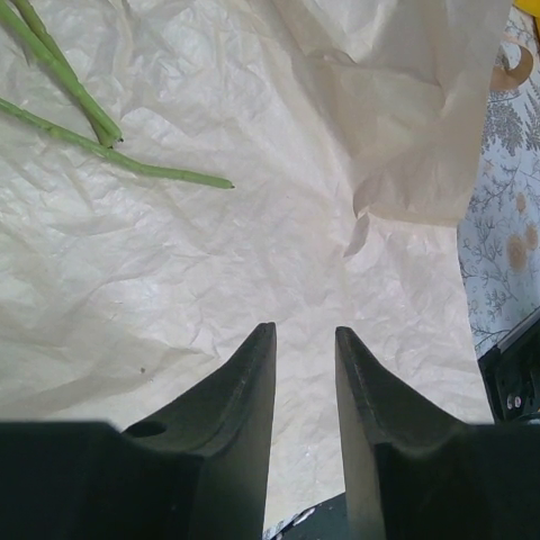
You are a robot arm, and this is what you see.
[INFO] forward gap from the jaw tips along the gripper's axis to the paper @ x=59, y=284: 4cm
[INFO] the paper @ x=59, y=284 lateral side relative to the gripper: left
